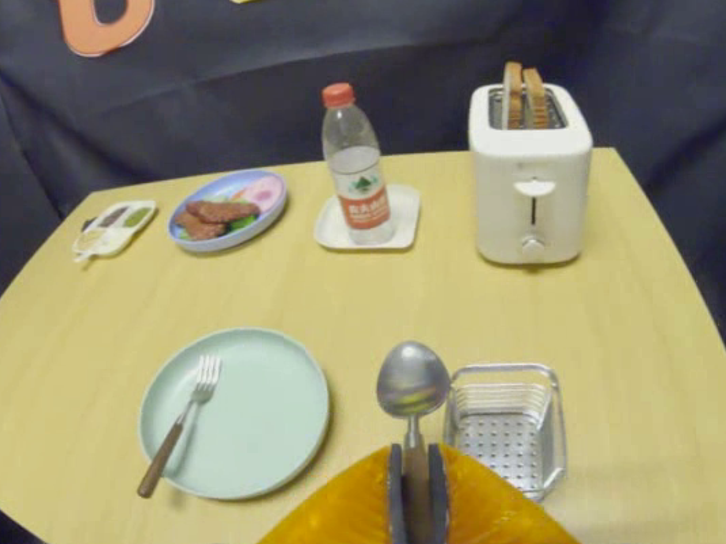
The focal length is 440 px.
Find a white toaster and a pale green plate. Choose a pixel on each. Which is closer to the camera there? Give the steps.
White toaster: pixel (531, 174), depth ~ 39.2 cm
Pale green plate: pixel (258, 441), depth ~ 34.7 cm
Compare the depths: 34.7 < 39.2
Closer to the camera: pale green plate
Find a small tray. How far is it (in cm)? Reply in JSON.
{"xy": [113, 229], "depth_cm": 64.4}
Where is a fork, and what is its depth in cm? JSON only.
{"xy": [179, 426], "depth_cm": 34.0}
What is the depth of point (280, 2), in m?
0.644
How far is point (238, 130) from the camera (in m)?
0.818
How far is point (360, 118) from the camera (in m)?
0.442
